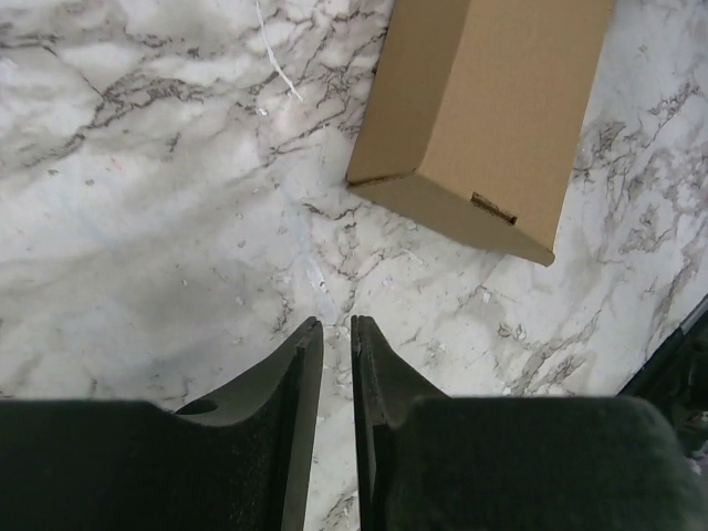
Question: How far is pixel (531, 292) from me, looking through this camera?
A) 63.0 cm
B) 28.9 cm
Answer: B

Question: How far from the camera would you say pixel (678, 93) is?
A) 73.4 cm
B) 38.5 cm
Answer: B

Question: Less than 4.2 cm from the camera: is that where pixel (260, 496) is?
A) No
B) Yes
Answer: A

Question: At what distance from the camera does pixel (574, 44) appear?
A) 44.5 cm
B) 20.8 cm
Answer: B

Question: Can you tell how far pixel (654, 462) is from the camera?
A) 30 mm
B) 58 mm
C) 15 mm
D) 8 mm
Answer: A

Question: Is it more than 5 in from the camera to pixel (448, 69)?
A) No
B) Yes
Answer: B

